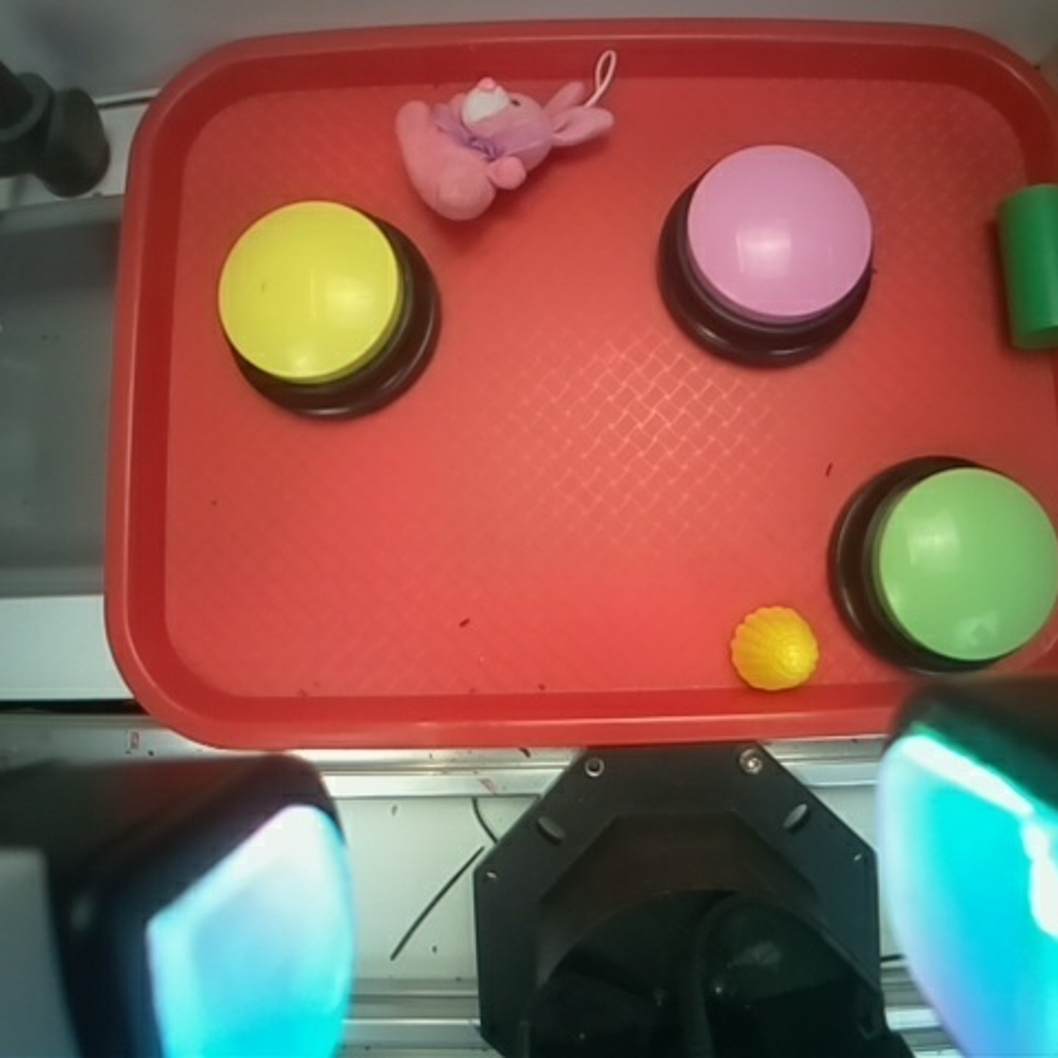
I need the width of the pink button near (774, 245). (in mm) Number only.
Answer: 72
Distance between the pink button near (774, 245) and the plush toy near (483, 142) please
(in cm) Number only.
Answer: 12.2
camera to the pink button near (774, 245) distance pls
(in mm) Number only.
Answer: 278
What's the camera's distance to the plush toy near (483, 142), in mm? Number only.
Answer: 283
